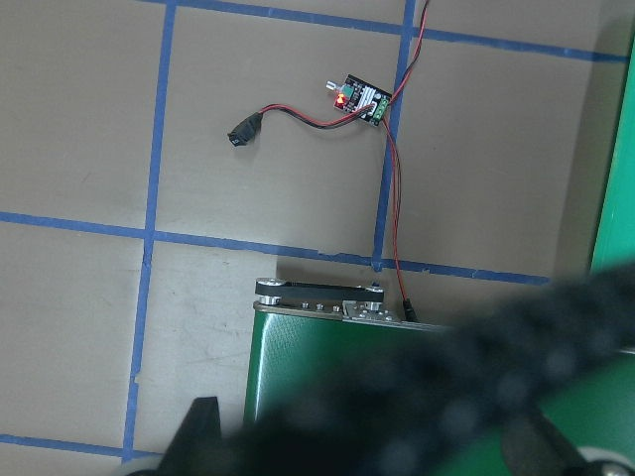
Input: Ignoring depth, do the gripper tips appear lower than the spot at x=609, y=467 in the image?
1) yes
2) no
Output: 2)
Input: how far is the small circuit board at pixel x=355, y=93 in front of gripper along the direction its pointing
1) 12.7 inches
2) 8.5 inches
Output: 1)
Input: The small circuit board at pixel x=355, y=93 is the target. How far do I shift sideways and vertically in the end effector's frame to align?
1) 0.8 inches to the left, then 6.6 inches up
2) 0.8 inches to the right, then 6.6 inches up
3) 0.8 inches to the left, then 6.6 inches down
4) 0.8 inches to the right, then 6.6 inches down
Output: 2)
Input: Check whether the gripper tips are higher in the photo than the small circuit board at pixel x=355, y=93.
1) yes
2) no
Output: 2)
